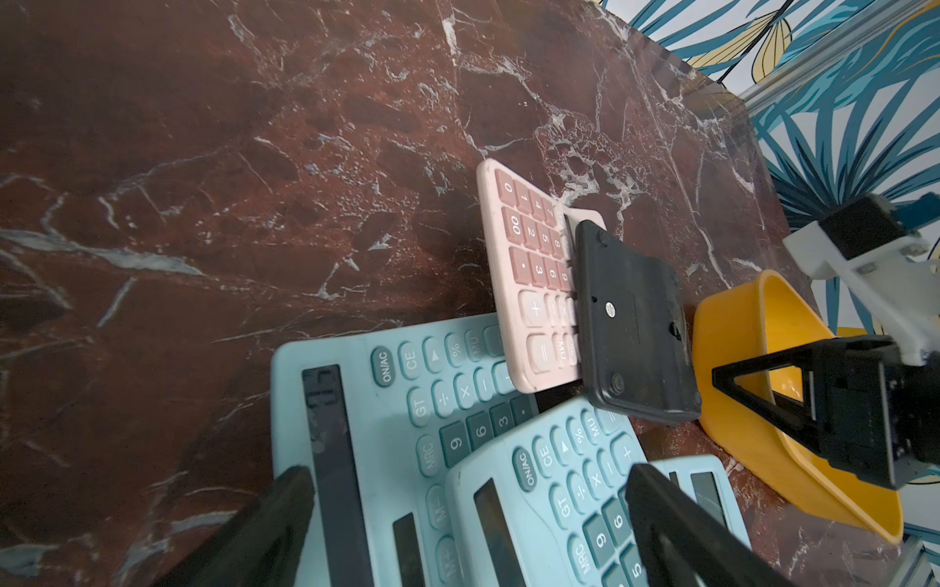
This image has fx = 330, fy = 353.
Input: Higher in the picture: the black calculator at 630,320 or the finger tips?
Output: The black calculator at 630,320.
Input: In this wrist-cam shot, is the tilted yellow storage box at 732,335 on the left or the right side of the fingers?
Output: Right.
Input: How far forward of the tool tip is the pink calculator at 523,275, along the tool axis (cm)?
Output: 9.4 centimeters.
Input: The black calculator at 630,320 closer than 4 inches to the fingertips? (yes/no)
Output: No.
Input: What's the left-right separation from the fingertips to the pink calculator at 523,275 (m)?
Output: Right 0.028 meters.
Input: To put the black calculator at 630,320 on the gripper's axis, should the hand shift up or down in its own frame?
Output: Down.
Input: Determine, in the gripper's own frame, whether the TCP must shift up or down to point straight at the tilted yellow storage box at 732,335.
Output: Down.
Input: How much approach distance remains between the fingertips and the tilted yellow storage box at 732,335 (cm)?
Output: 17.4 centimeters.
